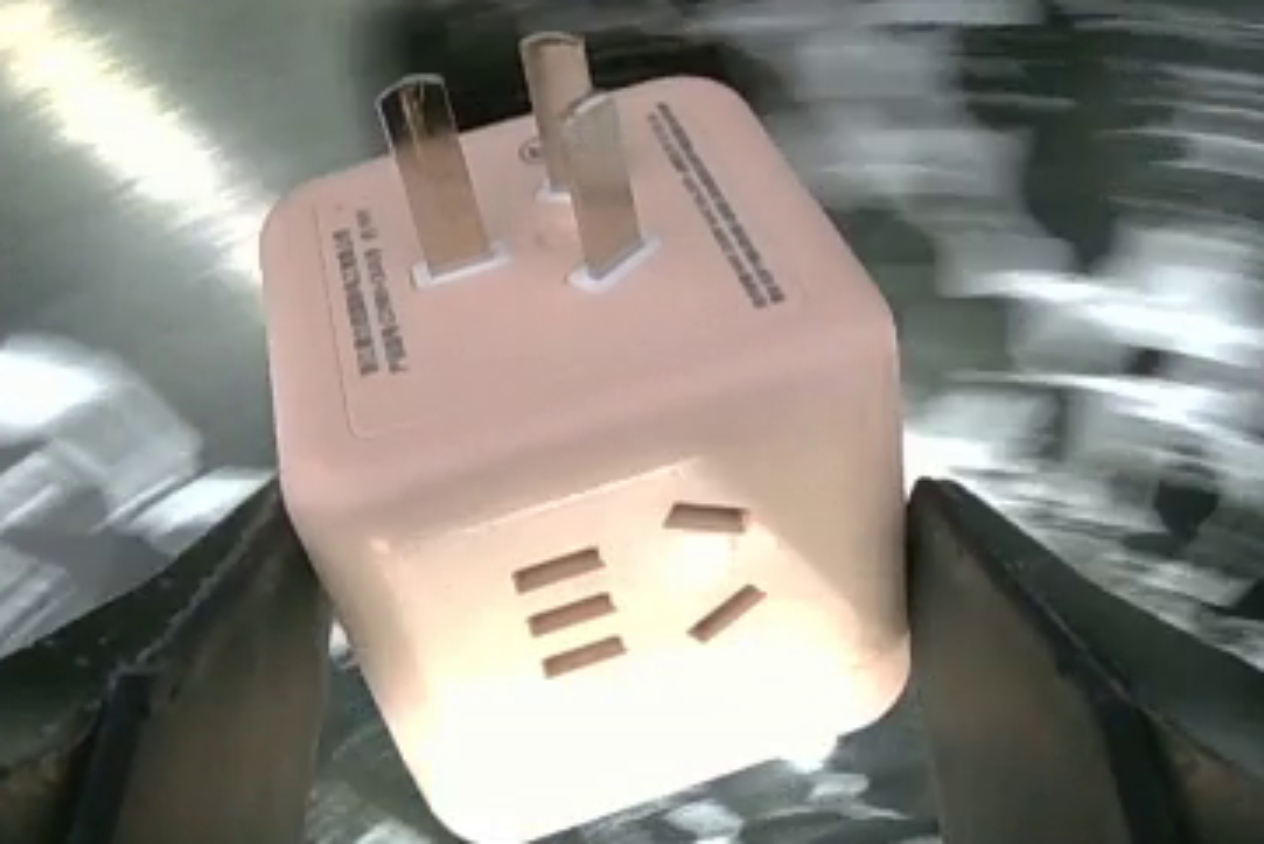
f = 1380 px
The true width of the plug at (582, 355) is 0.055 meters.
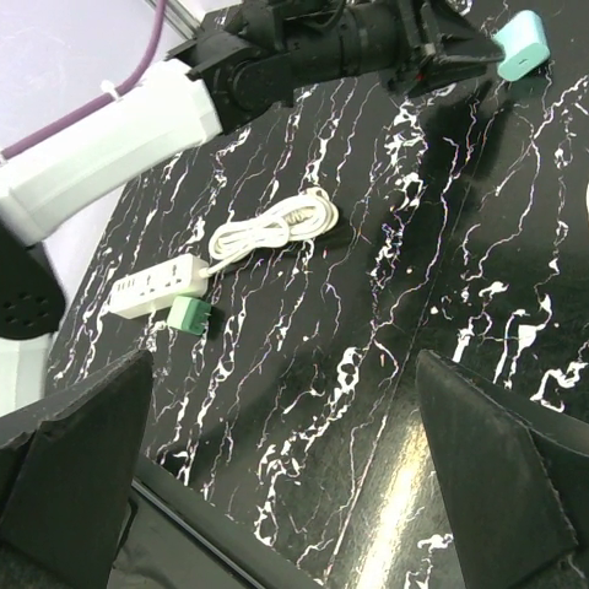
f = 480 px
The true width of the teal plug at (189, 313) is 0.049 meters.
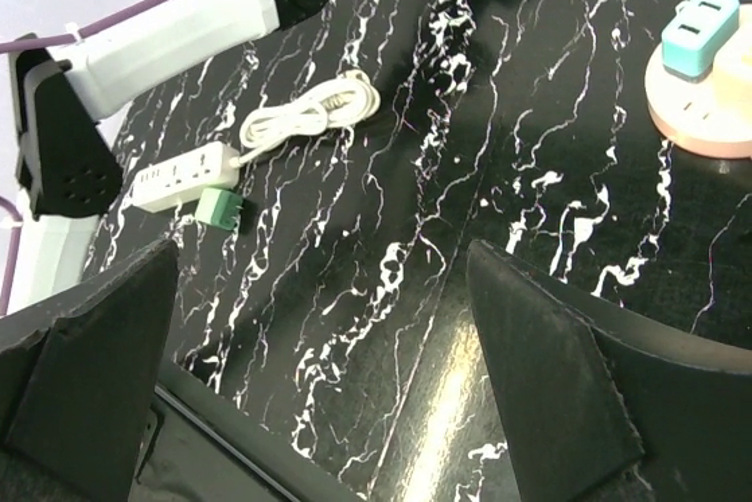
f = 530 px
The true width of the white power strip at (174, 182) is 0.058 meters.
